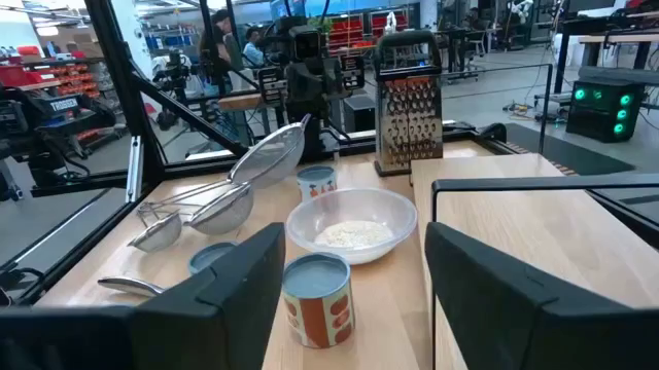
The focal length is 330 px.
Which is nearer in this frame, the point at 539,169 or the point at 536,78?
the point at 539,169

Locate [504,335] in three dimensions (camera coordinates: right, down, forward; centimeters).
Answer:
(3.6, 3.1, 6.9)

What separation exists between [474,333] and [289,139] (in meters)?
0.525

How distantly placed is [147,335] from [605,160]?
3594 mm

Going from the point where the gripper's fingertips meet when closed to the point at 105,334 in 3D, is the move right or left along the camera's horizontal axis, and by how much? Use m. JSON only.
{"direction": "left", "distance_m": 0.033}

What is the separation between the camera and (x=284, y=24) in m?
0.585

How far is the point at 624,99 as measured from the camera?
2997 millimetres

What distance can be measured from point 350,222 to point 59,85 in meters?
3.619

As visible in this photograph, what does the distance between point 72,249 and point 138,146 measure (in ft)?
0.853

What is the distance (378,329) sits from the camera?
302 millimetres

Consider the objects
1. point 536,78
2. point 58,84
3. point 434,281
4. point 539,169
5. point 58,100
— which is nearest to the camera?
point 434,281

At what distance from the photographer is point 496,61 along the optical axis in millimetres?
4421

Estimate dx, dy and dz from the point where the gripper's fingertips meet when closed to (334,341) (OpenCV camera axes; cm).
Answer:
(-0.6, 11.7, 18.0)

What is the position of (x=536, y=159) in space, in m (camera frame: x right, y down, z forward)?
(0.312, -0.038, 0.499)

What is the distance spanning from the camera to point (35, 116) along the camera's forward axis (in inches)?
27.12

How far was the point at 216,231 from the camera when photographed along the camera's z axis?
0.467m

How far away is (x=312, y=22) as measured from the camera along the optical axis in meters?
0.618

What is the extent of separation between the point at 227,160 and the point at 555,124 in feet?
13.418

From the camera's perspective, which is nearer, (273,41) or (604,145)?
(273,41)

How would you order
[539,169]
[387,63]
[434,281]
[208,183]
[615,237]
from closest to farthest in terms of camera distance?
[434,281] < [615,237] < [539,169] < [387,63] < [208,183]

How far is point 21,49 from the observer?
2966 millimetres

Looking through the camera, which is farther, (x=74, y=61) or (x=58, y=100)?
(x=74, y=61)

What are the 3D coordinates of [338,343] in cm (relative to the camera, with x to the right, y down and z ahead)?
(0.8, 13.9, 29.2)

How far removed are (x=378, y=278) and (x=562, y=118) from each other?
4.220m

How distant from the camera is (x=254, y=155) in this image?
0.581m

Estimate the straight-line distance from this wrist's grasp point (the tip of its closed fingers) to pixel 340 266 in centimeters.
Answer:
20.3

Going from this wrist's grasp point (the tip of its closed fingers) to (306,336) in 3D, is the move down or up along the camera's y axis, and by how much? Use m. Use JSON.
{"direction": "down", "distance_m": 0.112}
